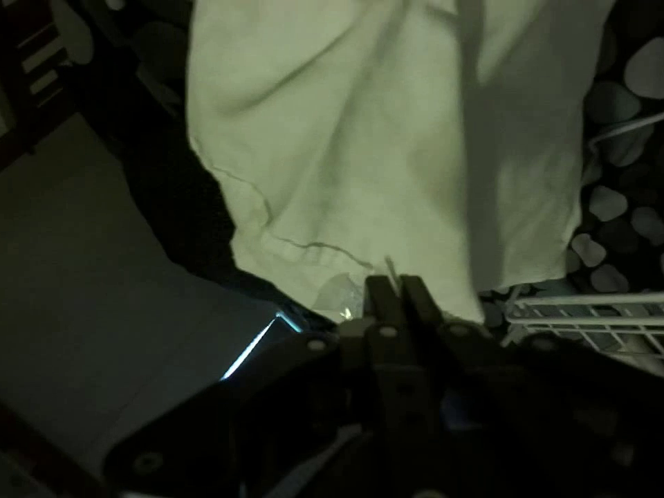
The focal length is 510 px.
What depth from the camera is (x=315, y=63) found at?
21.0 cm

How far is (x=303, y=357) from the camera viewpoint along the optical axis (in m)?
0.112

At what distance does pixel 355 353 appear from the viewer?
125 millimetres

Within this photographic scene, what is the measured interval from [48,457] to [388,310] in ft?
3.977

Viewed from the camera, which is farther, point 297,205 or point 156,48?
point 156,48

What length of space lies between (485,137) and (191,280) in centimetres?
112.8

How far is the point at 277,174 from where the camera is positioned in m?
0.259

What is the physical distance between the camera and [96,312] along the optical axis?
1.189m

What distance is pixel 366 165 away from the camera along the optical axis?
251mm

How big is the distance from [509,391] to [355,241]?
18.4 cm

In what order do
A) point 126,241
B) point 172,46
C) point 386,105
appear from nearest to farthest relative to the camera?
point 386,105 → point 172,46 → point 126,241

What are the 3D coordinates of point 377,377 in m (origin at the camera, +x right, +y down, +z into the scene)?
(0.009, 0.025, 0.100)

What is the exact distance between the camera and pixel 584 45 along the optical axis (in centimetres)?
28.8

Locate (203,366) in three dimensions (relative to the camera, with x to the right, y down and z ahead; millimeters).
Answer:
(-329, 301, 1272)

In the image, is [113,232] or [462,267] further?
[113,232]

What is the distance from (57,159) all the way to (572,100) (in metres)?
1.231

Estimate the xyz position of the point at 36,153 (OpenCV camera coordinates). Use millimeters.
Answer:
(-721, -232, 1194)

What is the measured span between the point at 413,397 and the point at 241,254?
278 millimetres

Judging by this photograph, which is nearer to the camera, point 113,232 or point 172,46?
point 172,46

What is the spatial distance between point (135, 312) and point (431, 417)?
1249 millimetres

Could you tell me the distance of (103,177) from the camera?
1.248 meters

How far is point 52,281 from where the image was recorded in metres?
1.162

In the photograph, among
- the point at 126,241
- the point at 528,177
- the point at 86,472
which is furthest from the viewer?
the point at 126,241
